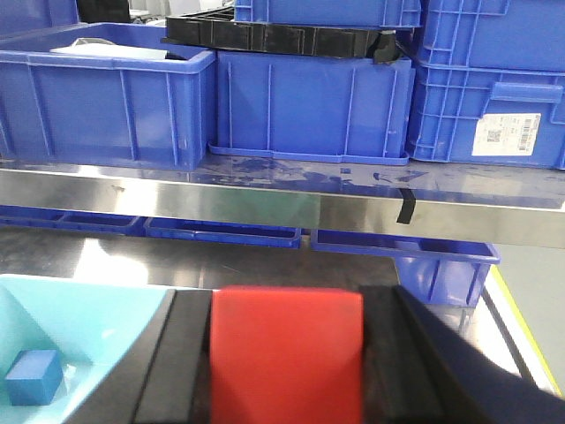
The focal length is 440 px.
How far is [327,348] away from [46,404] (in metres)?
0.411

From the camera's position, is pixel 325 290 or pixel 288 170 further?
pixel 288 170

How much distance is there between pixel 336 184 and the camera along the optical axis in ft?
2.124

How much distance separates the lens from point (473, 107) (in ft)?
2.402

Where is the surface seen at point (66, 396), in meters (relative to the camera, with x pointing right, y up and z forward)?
(-0.202, -0.189, 0.415)

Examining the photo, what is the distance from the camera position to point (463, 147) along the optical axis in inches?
30.13

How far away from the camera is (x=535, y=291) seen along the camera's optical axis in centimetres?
184.6

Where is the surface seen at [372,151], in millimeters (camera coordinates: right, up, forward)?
(161, 80, 763)

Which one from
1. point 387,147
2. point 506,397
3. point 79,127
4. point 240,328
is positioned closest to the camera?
point 506,397

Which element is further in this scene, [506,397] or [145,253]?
[145,253]

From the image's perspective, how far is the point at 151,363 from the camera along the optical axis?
0.084 meters

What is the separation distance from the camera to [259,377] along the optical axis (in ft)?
0.317

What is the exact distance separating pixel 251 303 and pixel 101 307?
375mm

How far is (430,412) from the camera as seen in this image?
0.239 feet

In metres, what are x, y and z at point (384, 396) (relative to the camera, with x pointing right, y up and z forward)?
(0.018, -0.035, 0.077)

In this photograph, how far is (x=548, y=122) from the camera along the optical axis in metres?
0.734

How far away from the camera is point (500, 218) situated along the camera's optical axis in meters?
0.597

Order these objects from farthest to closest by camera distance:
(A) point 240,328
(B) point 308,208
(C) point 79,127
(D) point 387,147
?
1. (D) point 387,147
2. (C) point 79,127
3. (B) point 308,208
4. (A) point 240,328

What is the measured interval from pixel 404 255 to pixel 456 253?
133 mm

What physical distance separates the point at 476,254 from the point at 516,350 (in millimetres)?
243

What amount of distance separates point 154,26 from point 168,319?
3.332ft

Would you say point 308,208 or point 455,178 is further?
point 455,178

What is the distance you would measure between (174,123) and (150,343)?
0.594 m
